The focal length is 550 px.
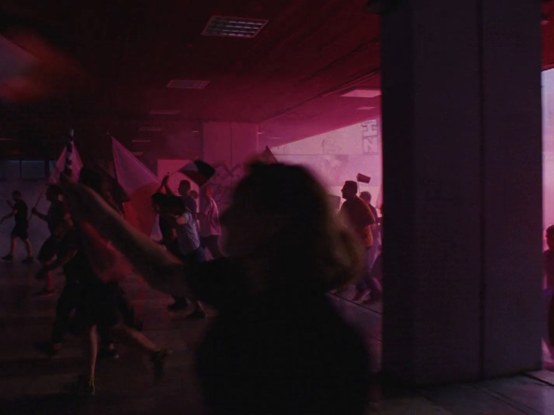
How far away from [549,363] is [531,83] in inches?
123

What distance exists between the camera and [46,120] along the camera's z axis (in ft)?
50.6

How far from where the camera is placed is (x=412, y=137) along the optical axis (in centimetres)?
513

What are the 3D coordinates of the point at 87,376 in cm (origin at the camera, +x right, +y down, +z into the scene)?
(-172, 153, 493)

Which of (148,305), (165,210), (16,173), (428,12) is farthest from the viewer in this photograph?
(16,173)

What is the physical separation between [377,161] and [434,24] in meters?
41.1

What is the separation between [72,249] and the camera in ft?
17.6

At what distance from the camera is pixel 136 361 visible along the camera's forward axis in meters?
6.02

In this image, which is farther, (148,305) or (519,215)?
(148,305)

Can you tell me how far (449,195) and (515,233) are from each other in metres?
0.81

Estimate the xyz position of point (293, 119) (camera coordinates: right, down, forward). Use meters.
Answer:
(0.49, -2.69, 16.97)

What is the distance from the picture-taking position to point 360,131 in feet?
151

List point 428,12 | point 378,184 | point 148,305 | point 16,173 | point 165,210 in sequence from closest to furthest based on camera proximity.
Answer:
point 428,12 < point 165,210 < point 148,305 < point 16,173 < point 378,184

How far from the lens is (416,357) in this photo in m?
5.12

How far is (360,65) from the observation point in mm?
10106

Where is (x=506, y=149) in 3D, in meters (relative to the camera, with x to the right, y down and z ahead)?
(2.19, -0.56, 5.45)

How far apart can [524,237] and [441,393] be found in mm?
1720

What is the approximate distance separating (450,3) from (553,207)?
26.2 m

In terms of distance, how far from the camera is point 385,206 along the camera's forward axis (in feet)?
18.0

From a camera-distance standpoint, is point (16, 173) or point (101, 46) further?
point (16, 173)

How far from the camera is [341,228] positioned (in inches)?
69.2

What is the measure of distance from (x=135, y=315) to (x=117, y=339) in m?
3.31

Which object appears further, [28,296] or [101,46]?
[28,296]
